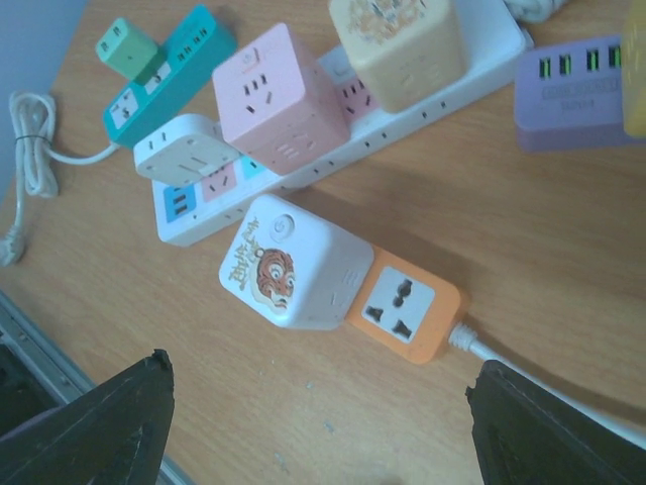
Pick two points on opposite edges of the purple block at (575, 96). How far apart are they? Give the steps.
Physical size ≈ 5.6 cm
Endpoints: (568, 43), (582, 147)
Size in the image = √((582 - 568)² + (147 - 43)²) = 105 px
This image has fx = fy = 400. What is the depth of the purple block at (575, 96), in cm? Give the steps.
Depth = focal length × physical size / size in the image = 400 × 5.6 / 105 = 21.3 cm
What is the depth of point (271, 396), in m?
0.285
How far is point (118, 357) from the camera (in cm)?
36.9
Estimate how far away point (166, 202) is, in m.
0.336
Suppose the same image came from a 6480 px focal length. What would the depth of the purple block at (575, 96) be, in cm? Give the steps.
Depth = focal length × physical size / size in the image = 6480 × 5.6 / 105 = 345.6 cm
